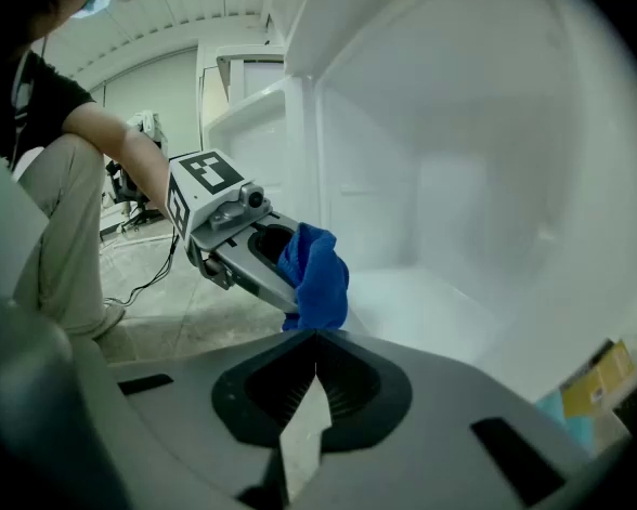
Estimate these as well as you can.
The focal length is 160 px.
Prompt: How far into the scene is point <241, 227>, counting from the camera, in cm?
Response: 15.9 cm or so.

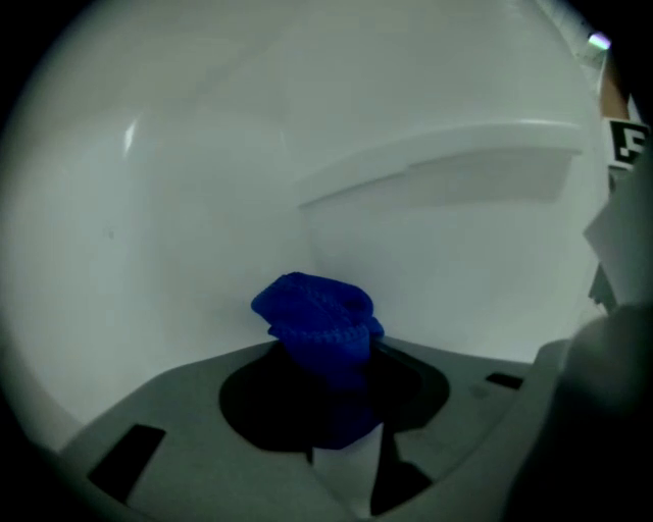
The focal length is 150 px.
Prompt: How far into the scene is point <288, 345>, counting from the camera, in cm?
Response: 6.9 cm or so.

